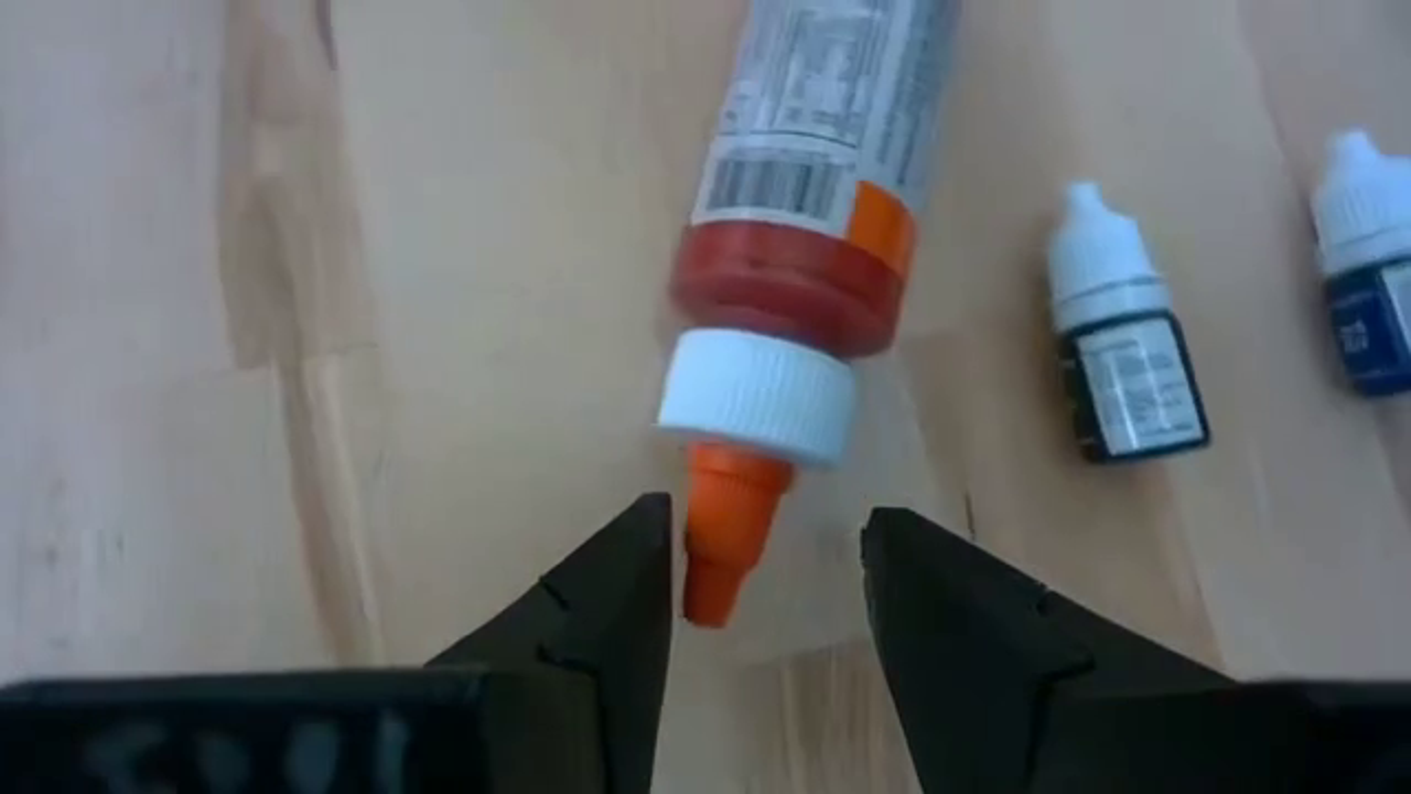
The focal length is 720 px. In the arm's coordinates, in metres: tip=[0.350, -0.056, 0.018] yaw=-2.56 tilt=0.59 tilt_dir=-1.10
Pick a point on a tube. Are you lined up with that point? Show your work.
Tube: at (805, 179)
Going straight down, the gripper lands at: (777, 527)
Offset right in the image ≈ 0.000 m
Offset up in the image ≈ 0.042 m
Image right, in the arm's axes = (cos(yaw), sin(yaw)) = (cos(-2.56), sin(-2.56)) = (-0.836, -0.549)
Image up, in the arm's axes = (-sin(yaw), cos(yaw)) = (0.549, -0.836)
Move = offset right · image right + offset up · image up = 0.000 · (-0.836, -0.549) + 0.042 · (0.549, -0.836) = (0.023, -0.035) m
Goal = tip + move = (0.350, -0.056) + (0.023, -0.035) = (0.373, -0.091) m
Length of the move = √(0.023² + (-0.035)²) = 0.042 m
Lined up (within 0.02 m)? 0.042 ≥ 0.02, so no
